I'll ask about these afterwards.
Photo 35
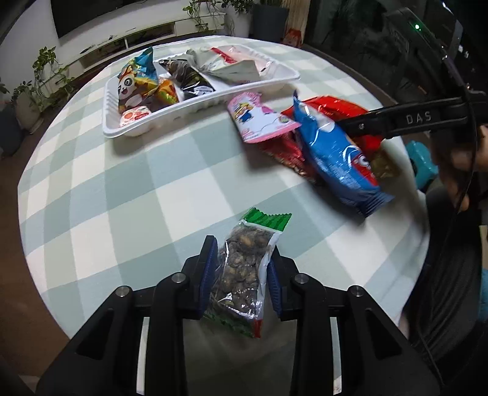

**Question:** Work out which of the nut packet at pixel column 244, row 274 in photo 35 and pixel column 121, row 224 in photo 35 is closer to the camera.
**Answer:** The nut packet at pixel column 244, row 274 in photo 35

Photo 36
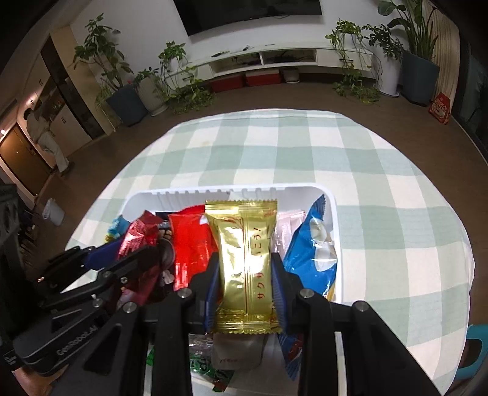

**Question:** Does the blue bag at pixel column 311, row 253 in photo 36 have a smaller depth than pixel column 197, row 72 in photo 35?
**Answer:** Yes

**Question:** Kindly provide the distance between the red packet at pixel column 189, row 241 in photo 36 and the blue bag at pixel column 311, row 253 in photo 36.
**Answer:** 9.7 cm

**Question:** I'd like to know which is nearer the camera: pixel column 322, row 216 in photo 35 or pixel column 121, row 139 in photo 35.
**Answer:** Pixel column 322, row 216 in photo 35

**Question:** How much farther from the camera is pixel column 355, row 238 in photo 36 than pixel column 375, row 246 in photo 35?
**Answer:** 4.0 cm

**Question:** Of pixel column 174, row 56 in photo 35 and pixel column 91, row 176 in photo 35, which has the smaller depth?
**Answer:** Pixel column 91, row 176 in photo 35

